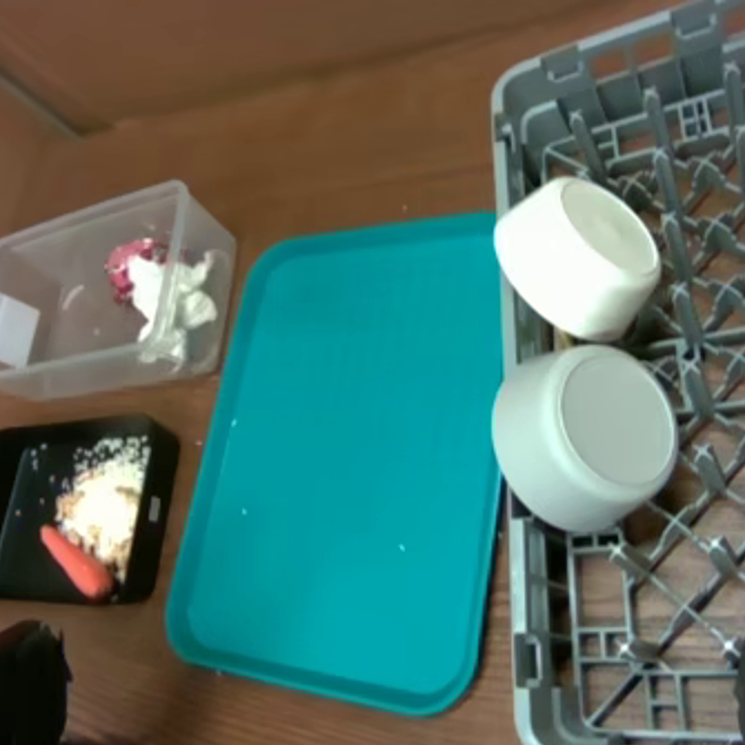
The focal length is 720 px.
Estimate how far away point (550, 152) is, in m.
0.610
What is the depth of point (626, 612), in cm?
46.8
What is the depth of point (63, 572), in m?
0.746
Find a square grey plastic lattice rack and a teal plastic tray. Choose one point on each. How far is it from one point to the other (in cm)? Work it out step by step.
Square grey plastic lattice rack: pixel (710, 110), depth: about 56.1 cm
Teal plastic tray: pixel (341, 530), depth: about 60.5 cm
Difference across the image: about 44.5 cm
Depth difference = 60.5 - 56.1 = 4.4 cm
Total distance = sqrt(difference across the image^2 + depth difference^2) = sqrt(44.5^2 + 4.4^2) = 44.7 cm
